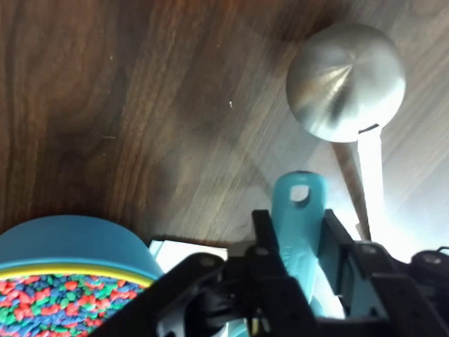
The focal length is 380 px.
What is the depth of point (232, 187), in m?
0.298
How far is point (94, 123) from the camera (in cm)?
23.4
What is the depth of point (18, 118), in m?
0.222
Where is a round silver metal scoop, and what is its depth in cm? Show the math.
Pixel: (347, 72)
Edges: (320, 32), (368, 129)
Size in pixels = √((368 − 320)² + (129 − 32)²) = 108 px
True size ≈ 6.0 cm
Distance from the camera = focal length × true size / size in pixels = 380 × 6.0 / 108 = 21.1 cm
